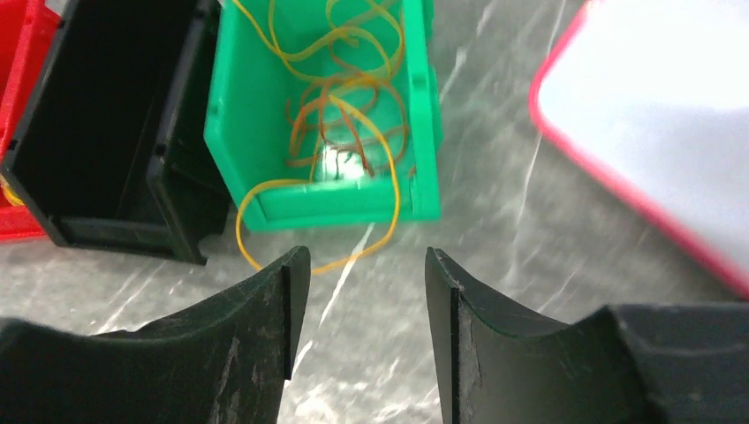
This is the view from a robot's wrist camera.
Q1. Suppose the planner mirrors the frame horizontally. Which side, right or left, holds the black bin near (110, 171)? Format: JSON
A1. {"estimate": "right"}

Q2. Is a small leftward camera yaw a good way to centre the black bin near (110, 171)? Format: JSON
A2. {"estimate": "yes"}

